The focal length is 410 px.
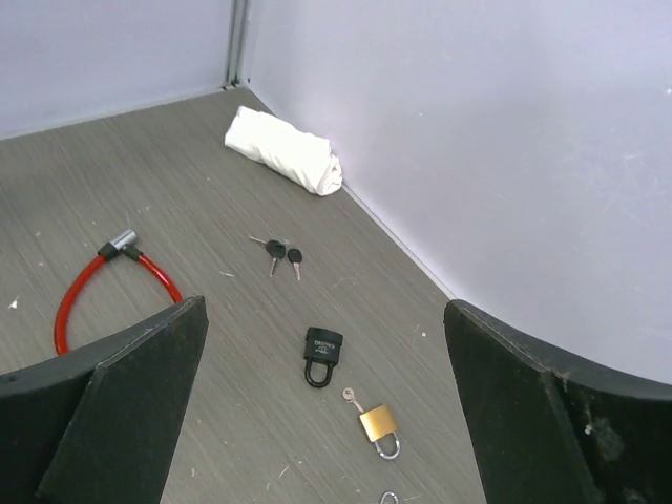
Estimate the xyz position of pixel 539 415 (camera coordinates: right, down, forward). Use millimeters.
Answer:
(42, 32, 83)

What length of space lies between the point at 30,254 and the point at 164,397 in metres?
0.639

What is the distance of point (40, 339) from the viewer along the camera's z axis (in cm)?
54.6

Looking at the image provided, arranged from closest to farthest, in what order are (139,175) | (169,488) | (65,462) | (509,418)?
(65,462) → (509,418) → (169,488) → (139,175)

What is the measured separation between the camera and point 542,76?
0.551 meters

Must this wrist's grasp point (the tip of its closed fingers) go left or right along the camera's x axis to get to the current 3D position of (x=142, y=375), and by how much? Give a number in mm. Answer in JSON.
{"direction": "left", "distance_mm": 43}

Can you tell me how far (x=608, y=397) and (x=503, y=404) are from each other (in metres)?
0.040

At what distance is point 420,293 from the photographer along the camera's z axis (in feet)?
2.568

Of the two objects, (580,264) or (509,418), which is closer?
(509,418)

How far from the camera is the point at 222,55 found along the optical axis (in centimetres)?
96.1

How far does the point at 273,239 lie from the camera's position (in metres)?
0.749

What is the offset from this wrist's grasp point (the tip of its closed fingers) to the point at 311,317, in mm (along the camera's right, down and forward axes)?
(-29, 83, 535)

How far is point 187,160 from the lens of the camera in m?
0.804

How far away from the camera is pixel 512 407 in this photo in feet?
0.310

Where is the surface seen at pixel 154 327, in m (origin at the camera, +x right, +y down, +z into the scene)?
(-0.047, 0.019, 0.110)

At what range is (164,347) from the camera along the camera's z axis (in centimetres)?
11.2

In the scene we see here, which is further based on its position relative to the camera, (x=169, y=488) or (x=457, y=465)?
(x=457, y=465)

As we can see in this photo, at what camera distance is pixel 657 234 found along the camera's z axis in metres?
0.532

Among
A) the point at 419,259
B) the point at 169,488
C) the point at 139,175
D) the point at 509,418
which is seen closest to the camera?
the point at 509,418

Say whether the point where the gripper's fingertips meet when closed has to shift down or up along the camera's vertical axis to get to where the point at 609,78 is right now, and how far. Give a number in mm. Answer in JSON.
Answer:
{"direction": "up", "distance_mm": 237}

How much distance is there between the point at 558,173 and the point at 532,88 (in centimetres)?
12.5

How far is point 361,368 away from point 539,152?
42.0cm

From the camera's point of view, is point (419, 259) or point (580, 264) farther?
point (419, 259)

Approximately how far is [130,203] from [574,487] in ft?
2.489

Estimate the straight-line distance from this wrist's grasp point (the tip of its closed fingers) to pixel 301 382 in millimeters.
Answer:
499

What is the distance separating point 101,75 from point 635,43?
87.7 centimetres

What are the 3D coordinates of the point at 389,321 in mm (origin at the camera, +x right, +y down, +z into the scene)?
(103, 114, 725)
